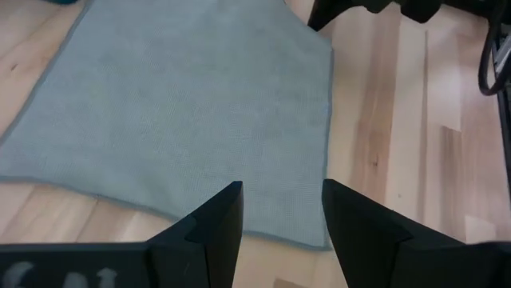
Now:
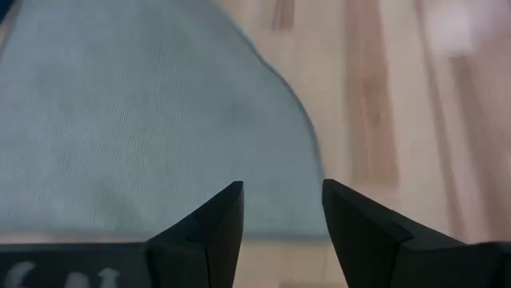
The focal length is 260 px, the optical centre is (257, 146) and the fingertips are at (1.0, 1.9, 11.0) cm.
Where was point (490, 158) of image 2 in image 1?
[455, 213]
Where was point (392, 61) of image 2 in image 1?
[396, 120]
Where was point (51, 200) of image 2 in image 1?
[101, 168]
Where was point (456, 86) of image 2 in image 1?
[441, 150]
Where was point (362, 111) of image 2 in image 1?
[365, 154]
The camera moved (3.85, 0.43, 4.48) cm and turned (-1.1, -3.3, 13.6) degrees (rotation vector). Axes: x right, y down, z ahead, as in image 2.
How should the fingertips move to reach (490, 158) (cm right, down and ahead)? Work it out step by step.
Same point in image 1: (455, 213)
Lens distortion: small
With the camera's turn undone = (455, 213) rotated by (1.1, 3.3, -13.6) degrees = (489, 159)
Parallax in x = 489 - 490 = -1 px, too small to triangulate
Estimated depth ≈ 20.6 cm
Right of the camera ≈ 18.7 cm
Down from the camera ≈ 0.9 cm
From the fingertips = (right, down, depth) - fingertips = (18.7, 0.9, 20.6) - (1.0, 1.9, 11.0) = (17.7, -1.0, 9.6) cm
Would the fingertips close on that exact spot? no
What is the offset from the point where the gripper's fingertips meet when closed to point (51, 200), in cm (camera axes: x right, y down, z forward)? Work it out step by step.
Same point in image 1: (101, 168)
Lens distortion: small
With the camera's turn undone = (101, 168) rotated by (1.1, 3.3, -13.6) degrees = (129, 196)
Parallax in x = 129 - 51 = 78 px
Pixels from centre = 129 - 257 = -128 px
Depth = (focal length * move right - pixels from centre * move ahead) / parallax = (260 * 3.85 - (-128) * 4.48) / 78 = (1001 - (-573.44)) / 78 = 1574.44 / 78 = 20.2 cm
Right of the camera ≈ -16.3 cm
Down from the camera ≈ 4.2 cm
From the fingertips = (right, down, depth) - fingertips = (-16.3, 4.2, 20.2) - (1.0, 1.9, 11.0) = (-17.3, 2.3, 9.2) cm
Would the fingertips close on that exact spot? no
